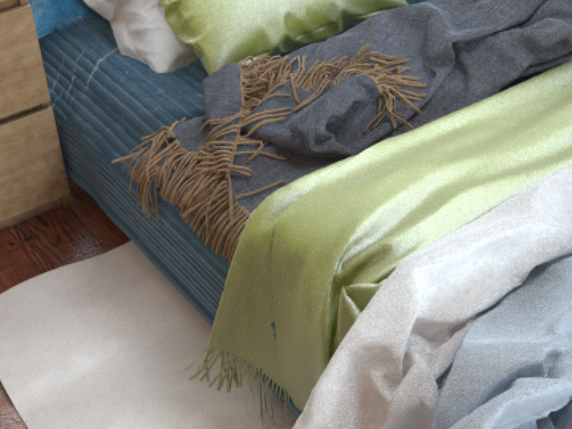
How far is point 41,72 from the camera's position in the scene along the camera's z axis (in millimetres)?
2286

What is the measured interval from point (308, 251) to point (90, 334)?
0.58 m

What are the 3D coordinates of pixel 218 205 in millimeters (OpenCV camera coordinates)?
(-113, -17, 1944)

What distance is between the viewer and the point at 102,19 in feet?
8.35

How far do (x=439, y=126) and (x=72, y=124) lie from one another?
0.83m

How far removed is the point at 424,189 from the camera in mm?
1728

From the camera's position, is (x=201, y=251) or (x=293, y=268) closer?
(x=293, y=268)

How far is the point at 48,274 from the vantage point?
7.38 ft

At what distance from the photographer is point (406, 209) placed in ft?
5.58

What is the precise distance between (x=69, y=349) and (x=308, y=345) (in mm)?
565

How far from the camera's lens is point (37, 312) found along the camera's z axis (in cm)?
217

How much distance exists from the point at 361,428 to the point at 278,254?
325mm

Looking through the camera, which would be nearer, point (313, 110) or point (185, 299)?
point (313, 110)

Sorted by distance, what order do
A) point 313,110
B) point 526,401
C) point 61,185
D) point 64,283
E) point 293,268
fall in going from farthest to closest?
point 61,185 → point 64,283 → point 313,110 → point 293,268 → point 526,401

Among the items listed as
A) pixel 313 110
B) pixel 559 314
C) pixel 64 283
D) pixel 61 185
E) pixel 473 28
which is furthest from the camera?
pixel 61 185

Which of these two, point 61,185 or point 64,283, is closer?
point 64,283

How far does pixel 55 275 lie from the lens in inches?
88.5

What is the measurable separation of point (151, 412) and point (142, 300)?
0.96 feet

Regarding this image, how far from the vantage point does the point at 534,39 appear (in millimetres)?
2025

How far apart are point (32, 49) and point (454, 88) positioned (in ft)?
2.74

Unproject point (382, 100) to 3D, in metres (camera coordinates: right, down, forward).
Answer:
(0.17, -0.20, 2.01)

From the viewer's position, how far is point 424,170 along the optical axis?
1.76 meters

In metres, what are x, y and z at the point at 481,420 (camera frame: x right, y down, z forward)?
(0.22, 0.23, 1.33)
